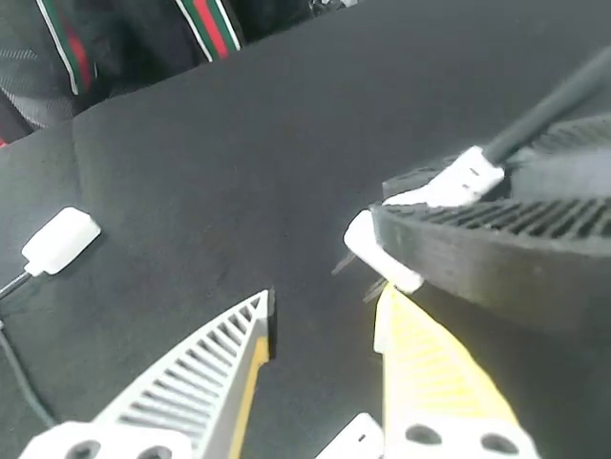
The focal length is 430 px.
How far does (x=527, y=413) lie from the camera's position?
0.22 meters

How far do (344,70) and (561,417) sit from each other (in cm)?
32.3

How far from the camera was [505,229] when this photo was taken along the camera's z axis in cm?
9.4

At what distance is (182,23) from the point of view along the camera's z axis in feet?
1.86

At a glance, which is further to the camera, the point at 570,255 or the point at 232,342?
the point at 232,342

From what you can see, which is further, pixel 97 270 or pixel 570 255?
pixel 97 270

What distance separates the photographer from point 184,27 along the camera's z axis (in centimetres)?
57.1

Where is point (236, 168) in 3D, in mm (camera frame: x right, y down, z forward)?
(-49, -46, 363)

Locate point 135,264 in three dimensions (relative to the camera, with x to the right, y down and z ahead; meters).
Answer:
(-0.118, 0.030, 0.324)

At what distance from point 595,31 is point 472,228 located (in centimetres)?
40.2

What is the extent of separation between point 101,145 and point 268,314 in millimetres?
358

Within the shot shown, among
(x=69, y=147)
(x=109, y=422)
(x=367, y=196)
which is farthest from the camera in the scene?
(x=69, y=147)

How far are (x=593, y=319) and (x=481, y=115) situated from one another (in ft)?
1.00

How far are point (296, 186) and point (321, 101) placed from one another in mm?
100

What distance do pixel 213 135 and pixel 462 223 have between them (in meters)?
0.32

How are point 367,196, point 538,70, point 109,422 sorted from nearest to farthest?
point 109,422 → point 367,196 → point 538,70

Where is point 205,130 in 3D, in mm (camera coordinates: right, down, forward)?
(-81, -85, 398)

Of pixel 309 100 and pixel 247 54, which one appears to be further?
pixel 247 54

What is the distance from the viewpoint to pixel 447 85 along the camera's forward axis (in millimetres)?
378

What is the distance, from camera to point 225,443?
8.5 centimetres

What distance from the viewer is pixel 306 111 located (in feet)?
1.28

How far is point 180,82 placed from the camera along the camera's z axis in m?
0.45

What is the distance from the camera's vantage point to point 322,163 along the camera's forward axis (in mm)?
350
